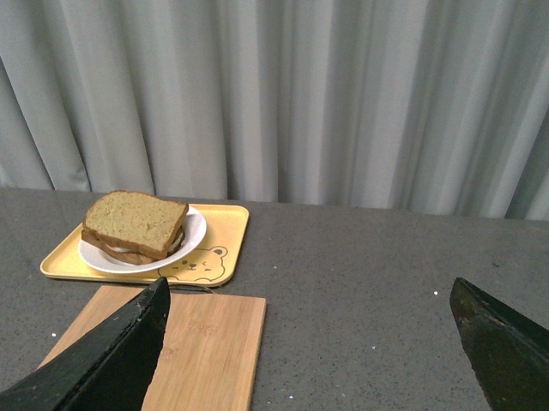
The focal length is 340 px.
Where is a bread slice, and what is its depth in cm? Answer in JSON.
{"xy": [135, 226], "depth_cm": 51.8}
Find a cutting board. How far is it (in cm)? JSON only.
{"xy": [204, 372], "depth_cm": 36.0}
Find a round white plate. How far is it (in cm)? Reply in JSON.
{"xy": [92, 256], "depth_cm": 52.2}
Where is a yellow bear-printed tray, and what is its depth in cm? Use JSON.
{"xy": [208, 265], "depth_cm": 54.9}
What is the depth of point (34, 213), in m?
0.698
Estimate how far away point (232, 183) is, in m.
0.756
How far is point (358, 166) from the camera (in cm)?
71.6
